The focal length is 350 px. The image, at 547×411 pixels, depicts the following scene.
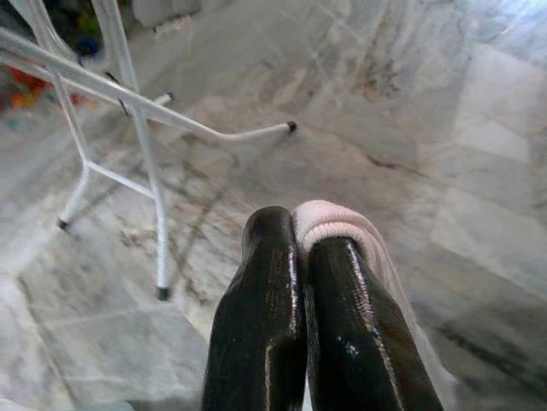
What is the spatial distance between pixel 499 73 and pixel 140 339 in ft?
3.79

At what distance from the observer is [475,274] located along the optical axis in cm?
69.6

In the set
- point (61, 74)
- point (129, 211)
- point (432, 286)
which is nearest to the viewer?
point (61, 74)

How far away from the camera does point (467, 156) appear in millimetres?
841

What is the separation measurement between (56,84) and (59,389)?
0.74 metres

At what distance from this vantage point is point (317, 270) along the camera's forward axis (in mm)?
70

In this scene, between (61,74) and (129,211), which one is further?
(129,211)

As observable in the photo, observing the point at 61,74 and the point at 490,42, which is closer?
the point at 61,74

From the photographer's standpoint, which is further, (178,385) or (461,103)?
(461,103)

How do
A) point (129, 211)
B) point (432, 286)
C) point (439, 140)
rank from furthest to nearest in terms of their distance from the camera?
point (129, 211) → point (439, 140) → point (432, 286)

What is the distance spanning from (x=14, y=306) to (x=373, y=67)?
50.51 inches

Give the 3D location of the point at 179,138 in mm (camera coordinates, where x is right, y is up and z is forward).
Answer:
(-321, 223, 1162)

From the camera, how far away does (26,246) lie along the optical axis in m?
1.11

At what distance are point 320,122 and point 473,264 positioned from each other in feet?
1.80

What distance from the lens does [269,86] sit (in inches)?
46.29

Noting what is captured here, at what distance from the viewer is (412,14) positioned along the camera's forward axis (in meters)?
1.17

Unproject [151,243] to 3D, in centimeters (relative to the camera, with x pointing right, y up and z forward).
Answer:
(-34.4, -10.8, 95.9)

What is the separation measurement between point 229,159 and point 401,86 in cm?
54.7

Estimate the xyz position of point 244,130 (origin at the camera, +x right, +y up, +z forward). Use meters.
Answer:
(-0.097, 0.233, 1.091)

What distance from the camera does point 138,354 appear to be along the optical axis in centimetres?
80.7

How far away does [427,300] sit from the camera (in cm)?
69.1

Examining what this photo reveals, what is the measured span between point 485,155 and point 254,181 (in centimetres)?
58.3

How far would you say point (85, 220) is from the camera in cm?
108.7
